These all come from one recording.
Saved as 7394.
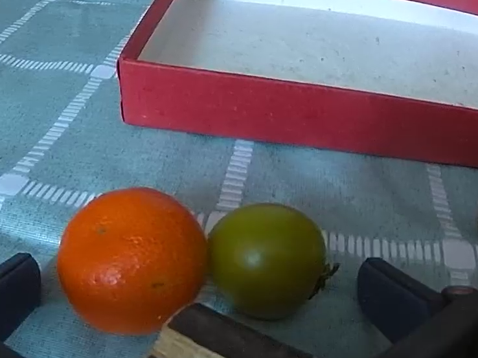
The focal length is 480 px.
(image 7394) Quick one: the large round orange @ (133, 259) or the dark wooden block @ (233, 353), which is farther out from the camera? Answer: large round orange
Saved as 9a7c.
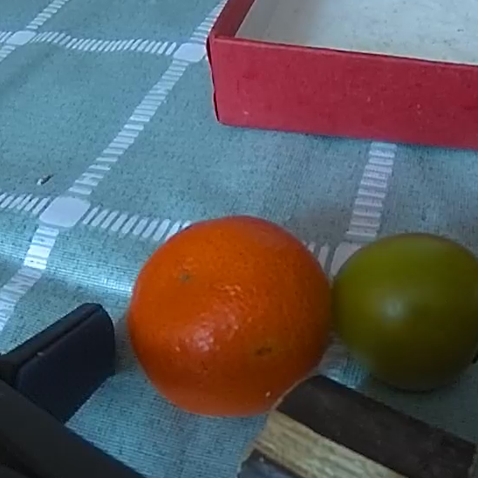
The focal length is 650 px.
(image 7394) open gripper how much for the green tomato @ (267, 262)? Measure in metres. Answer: 0.03
